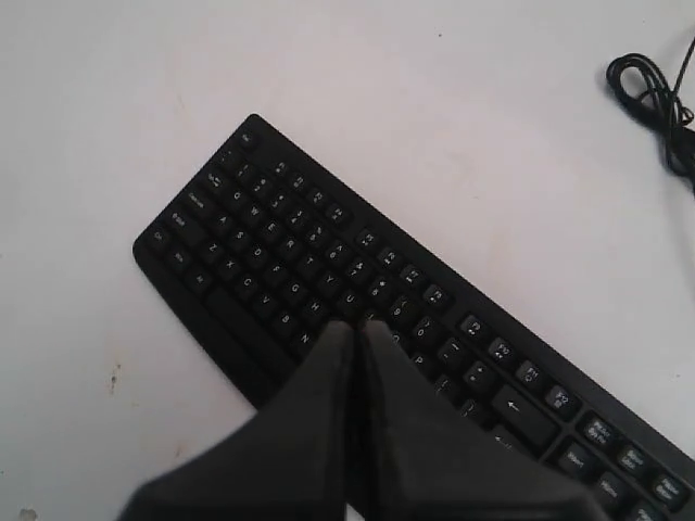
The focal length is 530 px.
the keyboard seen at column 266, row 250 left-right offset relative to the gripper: left by 5 cm
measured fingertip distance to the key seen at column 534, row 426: 20 cm
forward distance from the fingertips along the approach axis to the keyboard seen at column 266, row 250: 23 cm
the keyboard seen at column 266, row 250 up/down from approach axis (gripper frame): down by 6 cm
